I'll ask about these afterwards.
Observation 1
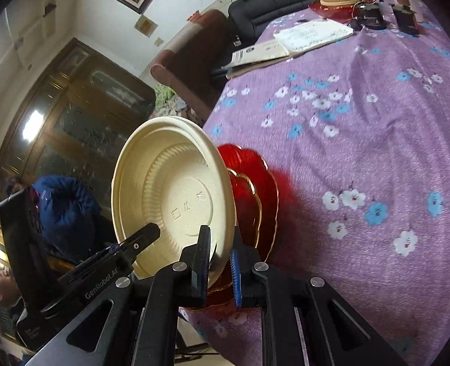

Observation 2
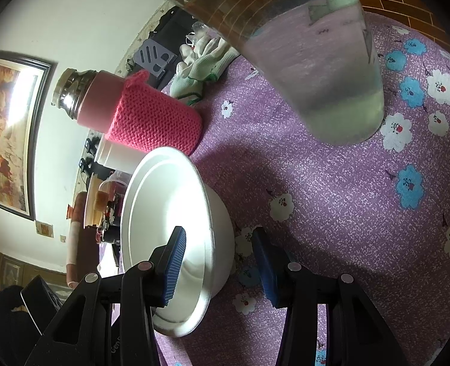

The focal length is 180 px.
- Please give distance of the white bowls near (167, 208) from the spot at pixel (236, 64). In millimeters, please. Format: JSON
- {"value_mm": 192}
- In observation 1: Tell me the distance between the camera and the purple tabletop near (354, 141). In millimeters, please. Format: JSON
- {"value_mm": 160}
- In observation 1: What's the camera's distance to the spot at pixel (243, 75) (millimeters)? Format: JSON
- {"value_mm": 367}
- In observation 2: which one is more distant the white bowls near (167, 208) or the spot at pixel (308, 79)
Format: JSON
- {"value": "white bowls near (167, 208)"}
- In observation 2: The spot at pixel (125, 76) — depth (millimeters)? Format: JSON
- {"value_mm": 1054}
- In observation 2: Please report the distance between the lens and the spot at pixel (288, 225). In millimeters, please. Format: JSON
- {"value_mm": 115}
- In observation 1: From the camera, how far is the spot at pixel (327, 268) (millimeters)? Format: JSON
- {"value_mm": 132}
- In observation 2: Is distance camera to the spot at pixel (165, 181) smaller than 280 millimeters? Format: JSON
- {"value": true}
